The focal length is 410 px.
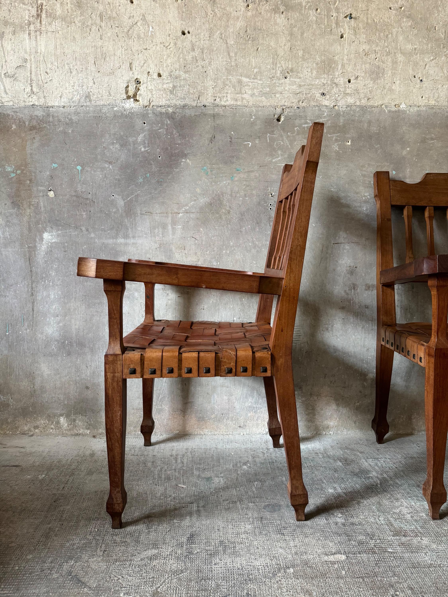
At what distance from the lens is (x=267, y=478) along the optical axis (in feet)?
5.08

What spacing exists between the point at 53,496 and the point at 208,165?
148 cm

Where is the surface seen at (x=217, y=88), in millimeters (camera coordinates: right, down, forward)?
(-28, -963, 1879)

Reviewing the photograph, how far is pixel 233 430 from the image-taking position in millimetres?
1948

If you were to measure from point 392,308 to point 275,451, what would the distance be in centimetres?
81

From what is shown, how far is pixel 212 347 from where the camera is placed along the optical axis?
129cm

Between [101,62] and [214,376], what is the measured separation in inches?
60.8

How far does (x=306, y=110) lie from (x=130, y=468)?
174cm

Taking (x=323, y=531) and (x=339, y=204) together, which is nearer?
(x=323, y=531)

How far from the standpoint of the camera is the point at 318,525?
1.27 meters

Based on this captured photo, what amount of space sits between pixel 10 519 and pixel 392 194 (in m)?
1.92

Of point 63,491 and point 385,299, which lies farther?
point 385,299

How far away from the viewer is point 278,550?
45.4 inches

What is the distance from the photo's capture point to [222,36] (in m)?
1.86

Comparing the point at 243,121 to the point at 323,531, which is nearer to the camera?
the point at 323,531

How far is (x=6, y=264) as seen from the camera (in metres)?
1.91

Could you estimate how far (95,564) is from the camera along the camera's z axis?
1.10 m

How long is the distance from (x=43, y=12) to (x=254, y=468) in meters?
2.19

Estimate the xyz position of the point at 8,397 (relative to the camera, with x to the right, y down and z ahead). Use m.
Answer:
(-1.01, 0.47, 1.93)

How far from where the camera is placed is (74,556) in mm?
1124

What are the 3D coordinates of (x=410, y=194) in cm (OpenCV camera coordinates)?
(84, -47, 184)
